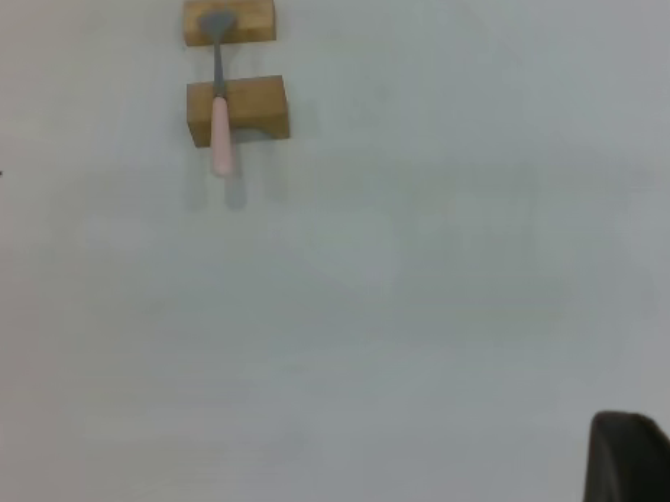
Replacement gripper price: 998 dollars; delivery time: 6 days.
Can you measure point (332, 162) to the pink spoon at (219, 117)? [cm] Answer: My estimate is 8.2 centimetres.
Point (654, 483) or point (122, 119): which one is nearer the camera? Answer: The closer one is point (654, 483).
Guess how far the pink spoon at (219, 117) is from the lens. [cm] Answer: 53.9 centimetres, roughly.
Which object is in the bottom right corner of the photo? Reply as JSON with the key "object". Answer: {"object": "black gripper finger"}
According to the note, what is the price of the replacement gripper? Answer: 998 dollars
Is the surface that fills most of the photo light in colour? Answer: Yes, it is light.
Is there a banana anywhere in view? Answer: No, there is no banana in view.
